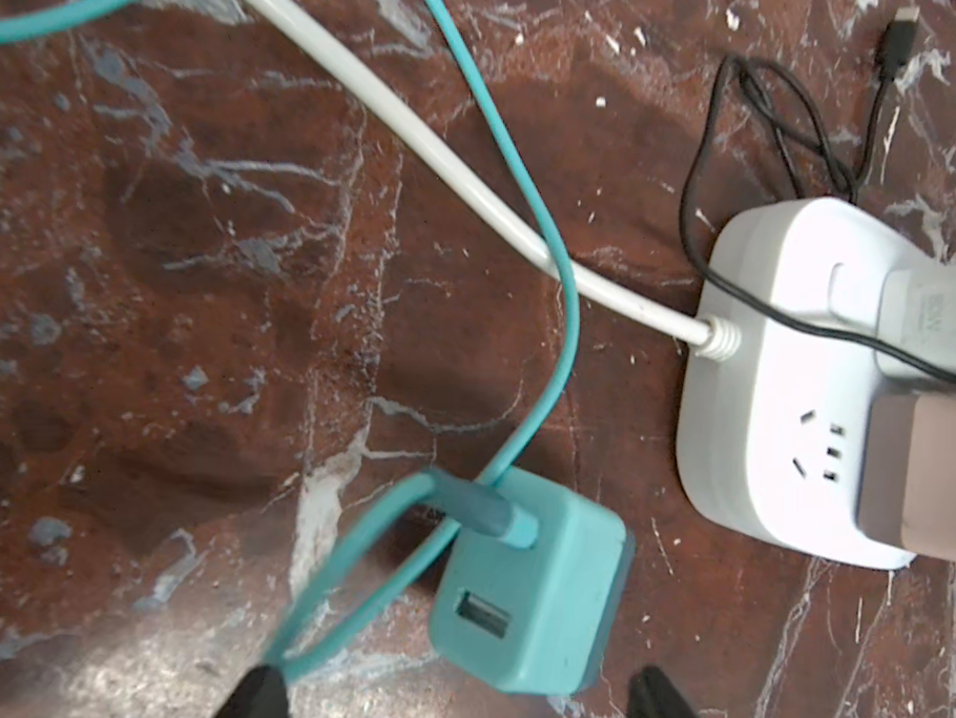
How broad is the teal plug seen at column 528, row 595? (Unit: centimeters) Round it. 4
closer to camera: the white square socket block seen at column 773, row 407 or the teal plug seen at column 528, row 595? teal plug
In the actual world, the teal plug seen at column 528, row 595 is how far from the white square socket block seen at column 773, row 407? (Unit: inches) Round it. 4
